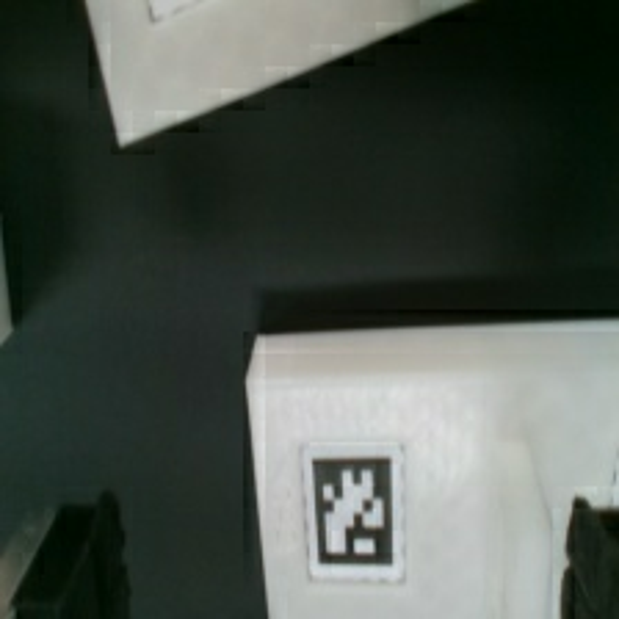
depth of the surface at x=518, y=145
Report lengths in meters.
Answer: 0.099 m
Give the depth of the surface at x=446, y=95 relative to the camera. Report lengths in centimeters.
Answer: 9.8 cm
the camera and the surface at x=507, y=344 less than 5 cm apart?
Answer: No
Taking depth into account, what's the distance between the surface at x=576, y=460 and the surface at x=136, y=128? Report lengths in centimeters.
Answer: 10.8 cm
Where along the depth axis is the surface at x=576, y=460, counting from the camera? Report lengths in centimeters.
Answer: 10.3 cm
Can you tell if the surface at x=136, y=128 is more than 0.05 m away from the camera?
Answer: Yes
